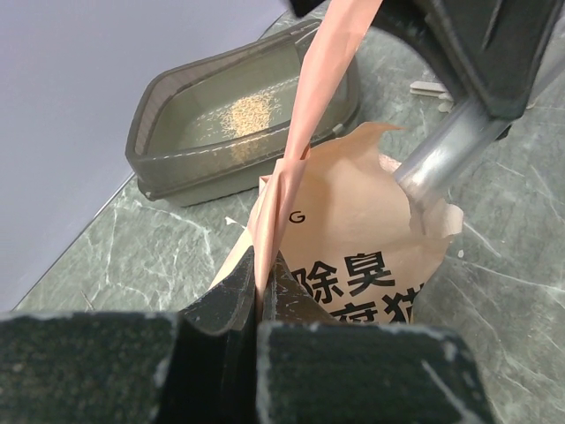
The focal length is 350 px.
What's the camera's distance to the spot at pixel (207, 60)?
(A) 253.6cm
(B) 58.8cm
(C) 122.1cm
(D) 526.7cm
B
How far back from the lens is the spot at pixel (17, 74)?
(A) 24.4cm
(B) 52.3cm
B
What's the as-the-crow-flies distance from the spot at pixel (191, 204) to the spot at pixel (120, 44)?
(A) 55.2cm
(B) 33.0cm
B
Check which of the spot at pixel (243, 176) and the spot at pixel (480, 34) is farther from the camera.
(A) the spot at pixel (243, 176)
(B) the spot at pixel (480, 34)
A
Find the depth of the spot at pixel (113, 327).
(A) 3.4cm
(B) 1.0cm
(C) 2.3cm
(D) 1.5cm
A
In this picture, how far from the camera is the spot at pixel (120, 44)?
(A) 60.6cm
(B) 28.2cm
A
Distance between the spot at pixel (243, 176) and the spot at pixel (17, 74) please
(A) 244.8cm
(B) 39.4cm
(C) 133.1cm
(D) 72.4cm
B
